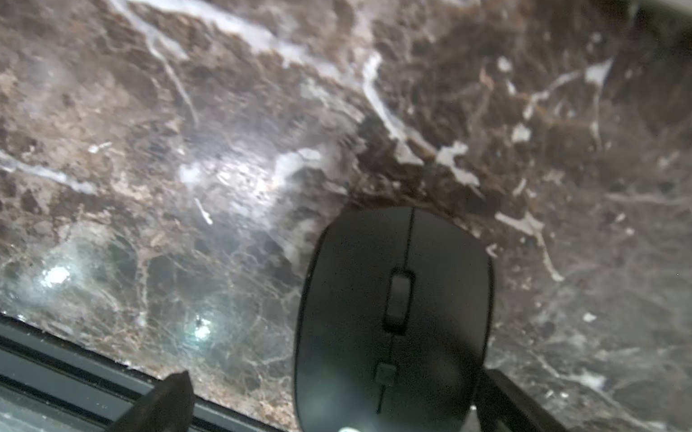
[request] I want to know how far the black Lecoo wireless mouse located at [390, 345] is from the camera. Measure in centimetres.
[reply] 8.9 cm
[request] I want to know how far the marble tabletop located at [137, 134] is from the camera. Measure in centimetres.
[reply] 10.0 cm
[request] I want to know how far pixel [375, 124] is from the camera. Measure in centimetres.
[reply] 9.1 cm
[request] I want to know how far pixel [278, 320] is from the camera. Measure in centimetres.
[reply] 12.1 cm
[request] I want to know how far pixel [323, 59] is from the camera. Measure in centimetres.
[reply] 8.6 cm
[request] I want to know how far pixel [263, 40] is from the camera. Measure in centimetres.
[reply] 8.6 cm
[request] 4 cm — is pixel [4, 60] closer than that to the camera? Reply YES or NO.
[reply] NO
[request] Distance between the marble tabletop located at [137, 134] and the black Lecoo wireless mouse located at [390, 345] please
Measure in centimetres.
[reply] 10.5 cm
